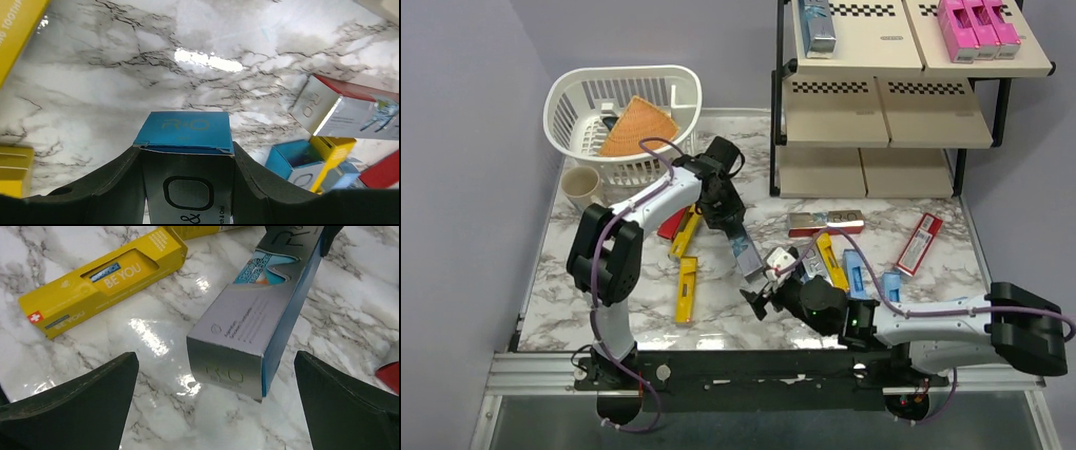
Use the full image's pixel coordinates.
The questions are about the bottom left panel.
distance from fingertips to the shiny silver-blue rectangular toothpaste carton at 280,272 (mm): 83
